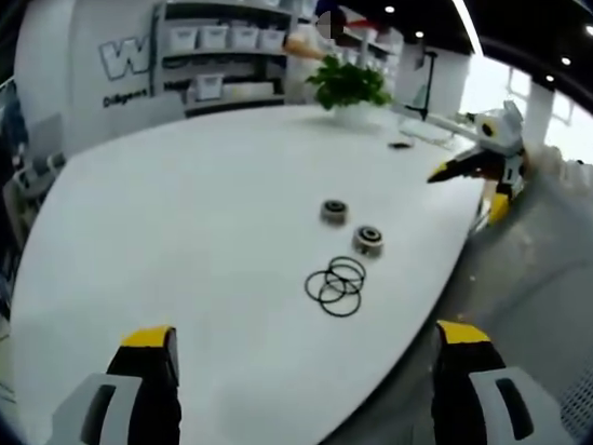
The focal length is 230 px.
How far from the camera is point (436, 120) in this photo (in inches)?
103.46

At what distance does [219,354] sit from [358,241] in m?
0.204

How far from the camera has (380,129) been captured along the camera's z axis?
0.963 m

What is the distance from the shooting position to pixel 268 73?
2.571 metres

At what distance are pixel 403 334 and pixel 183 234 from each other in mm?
294

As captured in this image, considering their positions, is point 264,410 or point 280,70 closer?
point 264,410

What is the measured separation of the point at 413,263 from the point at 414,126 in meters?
1.279

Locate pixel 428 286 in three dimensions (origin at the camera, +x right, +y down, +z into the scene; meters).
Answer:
(0.160, 0.079, 0.240)

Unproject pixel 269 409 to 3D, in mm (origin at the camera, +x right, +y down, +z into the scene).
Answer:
(-22, 143, 132)

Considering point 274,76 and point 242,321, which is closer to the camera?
point 242,321

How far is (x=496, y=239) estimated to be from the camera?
260mm

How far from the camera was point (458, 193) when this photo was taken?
468mm

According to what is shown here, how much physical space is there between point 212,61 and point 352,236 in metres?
2.827

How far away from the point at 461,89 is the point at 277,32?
4148 millimetres

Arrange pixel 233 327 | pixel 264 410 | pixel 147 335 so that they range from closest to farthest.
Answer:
pixel 147 335, pixel 264 410, pixel 233 327

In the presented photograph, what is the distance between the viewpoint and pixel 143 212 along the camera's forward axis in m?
0.323

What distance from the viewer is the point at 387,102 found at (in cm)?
77.1

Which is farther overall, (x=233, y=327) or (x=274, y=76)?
(x=274, y=76)

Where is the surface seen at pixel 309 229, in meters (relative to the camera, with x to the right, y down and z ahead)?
(0.018, 0.010, 0.318)

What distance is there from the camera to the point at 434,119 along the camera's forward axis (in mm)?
2640

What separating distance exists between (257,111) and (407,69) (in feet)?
16.040

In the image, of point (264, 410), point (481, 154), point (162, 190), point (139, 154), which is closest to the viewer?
point (264, 410)

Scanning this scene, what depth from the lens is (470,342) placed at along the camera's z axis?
6.6 centimetres
